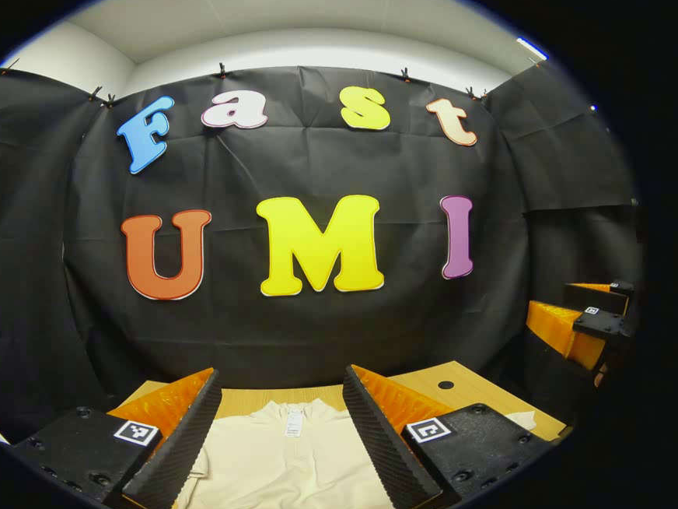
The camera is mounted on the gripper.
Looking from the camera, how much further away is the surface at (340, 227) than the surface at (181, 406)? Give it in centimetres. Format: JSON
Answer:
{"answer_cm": 61}
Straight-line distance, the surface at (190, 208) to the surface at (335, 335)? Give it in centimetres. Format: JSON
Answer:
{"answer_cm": 60}
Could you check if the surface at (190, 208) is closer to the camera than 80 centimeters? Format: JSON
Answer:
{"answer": true}
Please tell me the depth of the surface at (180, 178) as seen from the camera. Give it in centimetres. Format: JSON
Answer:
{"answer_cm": 62}
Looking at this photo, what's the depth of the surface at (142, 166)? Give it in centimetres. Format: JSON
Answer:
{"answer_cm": 59}
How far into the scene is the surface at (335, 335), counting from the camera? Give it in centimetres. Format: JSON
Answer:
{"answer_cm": 68}
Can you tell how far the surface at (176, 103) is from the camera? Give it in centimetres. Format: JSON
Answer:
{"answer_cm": 62}
